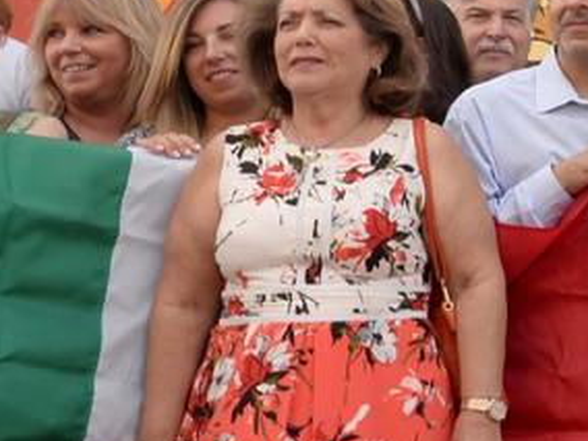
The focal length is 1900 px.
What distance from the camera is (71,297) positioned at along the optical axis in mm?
4113

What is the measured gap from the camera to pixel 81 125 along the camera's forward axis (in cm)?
485

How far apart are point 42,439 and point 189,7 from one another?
1.29m

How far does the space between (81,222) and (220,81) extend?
0.74 metres

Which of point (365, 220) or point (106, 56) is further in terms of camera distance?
point (106, 56)

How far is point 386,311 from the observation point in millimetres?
3908

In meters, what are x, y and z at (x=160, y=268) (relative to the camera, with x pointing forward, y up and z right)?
(4.24, -0.11, -0.29)

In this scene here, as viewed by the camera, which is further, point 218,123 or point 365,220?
point 218,123

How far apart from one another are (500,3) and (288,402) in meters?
2.12

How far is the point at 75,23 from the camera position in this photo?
4.78 meters

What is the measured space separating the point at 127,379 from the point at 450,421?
73 cm

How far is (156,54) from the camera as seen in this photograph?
15.6ft

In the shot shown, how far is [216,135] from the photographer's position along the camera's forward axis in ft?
15.2

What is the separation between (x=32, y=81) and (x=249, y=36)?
0.85 meters

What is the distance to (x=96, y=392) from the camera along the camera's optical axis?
13.4 ft

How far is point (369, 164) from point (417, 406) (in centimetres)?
53

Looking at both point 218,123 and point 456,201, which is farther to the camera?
point 218,123

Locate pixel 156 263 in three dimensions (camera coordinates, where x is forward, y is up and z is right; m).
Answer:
(4.24, -0.10, -0.30)

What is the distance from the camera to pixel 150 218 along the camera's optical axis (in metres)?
4.25

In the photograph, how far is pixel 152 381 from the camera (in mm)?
4088

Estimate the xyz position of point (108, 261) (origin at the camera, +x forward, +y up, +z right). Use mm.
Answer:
(4166, -90, -401)
